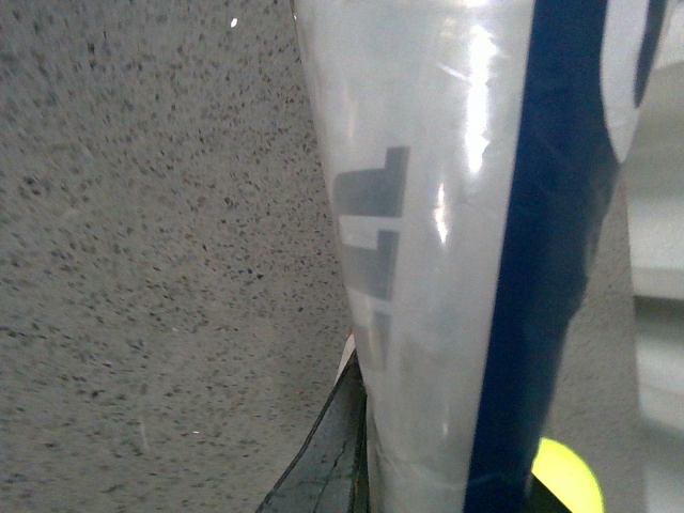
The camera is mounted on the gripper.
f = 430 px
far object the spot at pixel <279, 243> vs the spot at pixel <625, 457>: the spot at pixel <625, 457>
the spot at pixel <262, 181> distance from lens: 193 millimetres
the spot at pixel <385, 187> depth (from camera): 79 millimetres
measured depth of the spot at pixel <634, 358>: 387 millimetres
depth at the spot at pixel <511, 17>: 79 millimetres
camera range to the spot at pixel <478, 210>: 78 millimetres
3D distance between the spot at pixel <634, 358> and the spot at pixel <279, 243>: 365 millimetres
